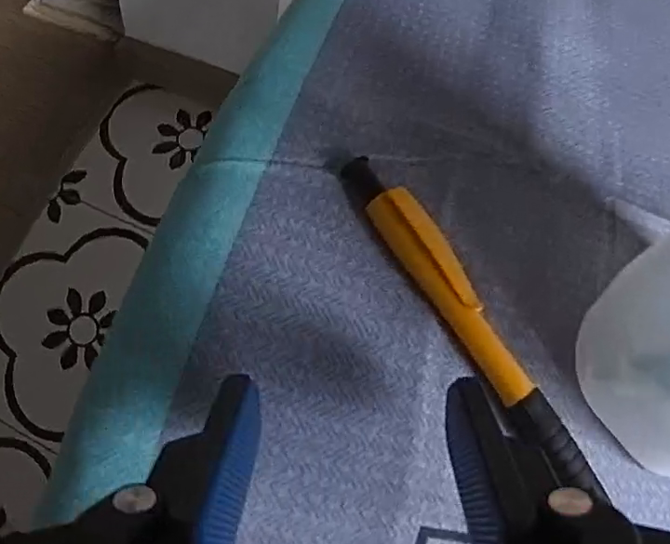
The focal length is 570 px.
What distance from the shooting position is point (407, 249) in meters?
0.153

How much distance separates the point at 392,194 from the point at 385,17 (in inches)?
3.20

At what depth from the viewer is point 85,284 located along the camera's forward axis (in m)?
0.666

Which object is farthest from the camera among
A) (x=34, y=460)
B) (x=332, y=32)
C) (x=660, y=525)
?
(x=34, y=460)

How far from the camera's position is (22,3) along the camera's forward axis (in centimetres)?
82.3

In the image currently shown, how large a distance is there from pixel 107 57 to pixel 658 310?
877 mm

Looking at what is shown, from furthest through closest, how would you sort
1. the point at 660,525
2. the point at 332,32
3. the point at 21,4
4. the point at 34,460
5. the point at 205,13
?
the point at 21,4
the point at 205,13
the point at 34,460
the point at 332,32
the point at 660,525

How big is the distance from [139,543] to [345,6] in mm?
183

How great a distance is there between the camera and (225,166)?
15.9cm

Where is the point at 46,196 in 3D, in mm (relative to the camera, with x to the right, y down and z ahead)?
(-392, -99, 702)

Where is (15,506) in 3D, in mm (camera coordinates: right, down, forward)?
(-375, 276, 552)

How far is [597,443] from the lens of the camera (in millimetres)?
146

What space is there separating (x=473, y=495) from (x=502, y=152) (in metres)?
0.117

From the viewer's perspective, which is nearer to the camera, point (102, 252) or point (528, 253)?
point (528, 253)

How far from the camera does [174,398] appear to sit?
13.3 centimetres

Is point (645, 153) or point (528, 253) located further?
point (645, 153)

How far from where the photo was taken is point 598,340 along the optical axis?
0.473ft

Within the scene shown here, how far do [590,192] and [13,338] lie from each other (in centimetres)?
67.0

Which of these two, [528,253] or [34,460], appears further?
[34,460]

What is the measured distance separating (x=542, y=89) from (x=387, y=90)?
0.199ft

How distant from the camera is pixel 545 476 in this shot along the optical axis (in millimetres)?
86

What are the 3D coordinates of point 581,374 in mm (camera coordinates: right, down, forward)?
(70, 30, 152)

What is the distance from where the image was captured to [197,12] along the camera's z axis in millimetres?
647
